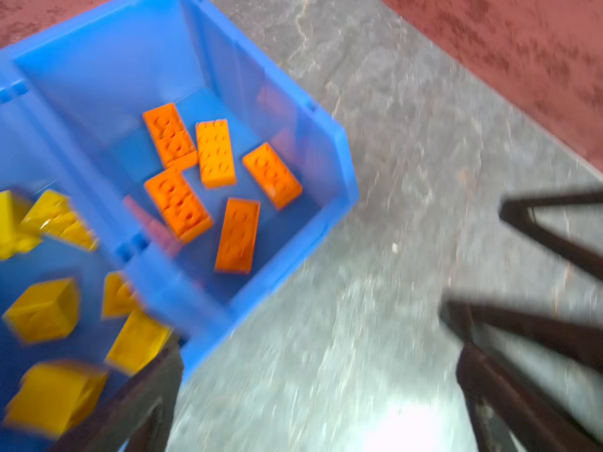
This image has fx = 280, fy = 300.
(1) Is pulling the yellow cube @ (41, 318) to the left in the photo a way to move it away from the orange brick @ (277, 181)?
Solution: Yes
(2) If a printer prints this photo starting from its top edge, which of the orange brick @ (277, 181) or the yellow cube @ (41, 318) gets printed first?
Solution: The orange brick
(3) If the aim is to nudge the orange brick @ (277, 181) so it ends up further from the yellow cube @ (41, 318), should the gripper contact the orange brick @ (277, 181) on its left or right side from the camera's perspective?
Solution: Left
